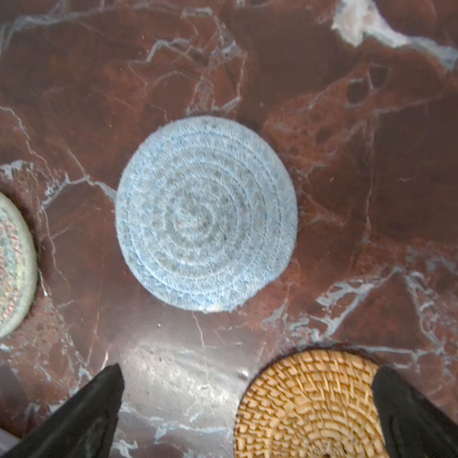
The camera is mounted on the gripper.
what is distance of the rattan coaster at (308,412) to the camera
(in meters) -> 0.142 metres from the camera.
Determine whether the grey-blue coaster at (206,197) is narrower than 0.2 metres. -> yep
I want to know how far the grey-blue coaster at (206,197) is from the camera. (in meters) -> Depth: 0.148 metres.
